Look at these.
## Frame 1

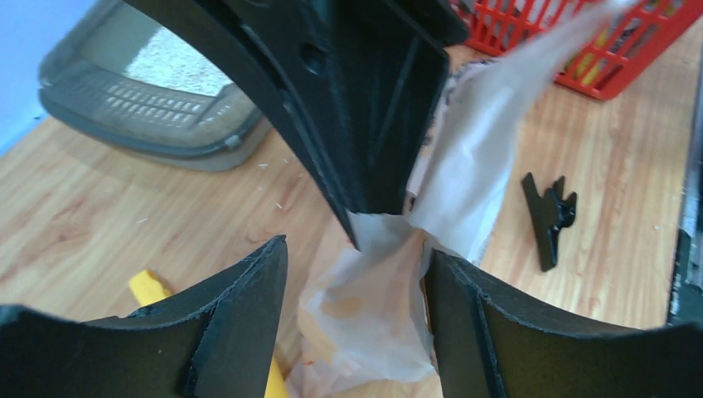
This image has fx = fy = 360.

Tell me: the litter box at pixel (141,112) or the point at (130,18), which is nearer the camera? litter box at pixel (141,112)
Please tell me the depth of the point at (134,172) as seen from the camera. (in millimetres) 407
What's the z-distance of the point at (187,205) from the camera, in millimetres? 383
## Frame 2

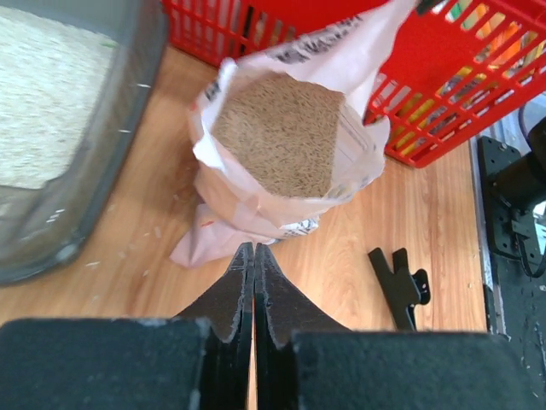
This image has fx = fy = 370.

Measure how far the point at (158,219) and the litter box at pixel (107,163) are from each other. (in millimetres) 82
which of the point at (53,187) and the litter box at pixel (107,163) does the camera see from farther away litter box at pixel (107,163)
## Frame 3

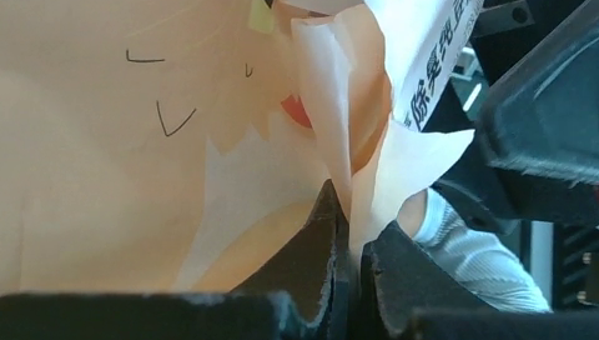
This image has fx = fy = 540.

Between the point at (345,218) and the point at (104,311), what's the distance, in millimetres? 81
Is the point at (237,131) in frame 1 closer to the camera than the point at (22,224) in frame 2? No
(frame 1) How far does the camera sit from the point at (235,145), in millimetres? 344
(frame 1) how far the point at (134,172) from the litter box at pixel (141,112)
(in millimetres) 89
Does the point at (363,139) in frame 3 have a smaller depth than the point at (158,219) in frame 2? Yes
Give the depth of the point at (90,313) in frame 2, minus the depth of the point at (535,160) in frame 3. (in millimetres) 195
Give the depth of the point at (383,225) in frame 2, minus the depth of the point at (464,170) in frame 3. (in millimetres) 233
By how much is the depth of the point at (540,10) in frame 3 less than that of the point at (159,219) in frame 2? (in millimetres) 189
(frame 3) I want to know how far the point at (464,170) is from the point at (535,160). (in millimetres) 105
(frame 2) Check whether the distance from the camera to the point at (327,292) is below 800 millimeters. Yes
